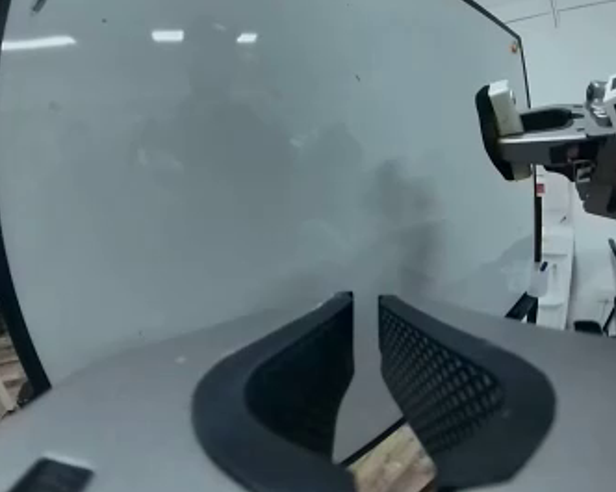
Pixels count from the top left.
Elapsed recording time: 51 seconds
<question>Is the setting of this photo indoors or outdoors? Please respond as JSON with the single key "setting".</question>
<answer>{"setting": "indoors"}</answer>
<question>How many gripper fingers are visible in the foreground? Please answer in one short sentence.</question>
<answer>There are two gripper fingers in the foreground.</answer>
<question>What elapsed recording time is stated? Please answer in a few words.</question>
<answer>51 seconds</answer>
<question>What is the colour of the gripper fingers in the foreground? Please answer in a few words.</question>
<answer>Black</answer>
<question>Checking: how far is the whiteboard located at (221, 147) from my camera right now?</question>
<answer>approx. 273 mm</answer>
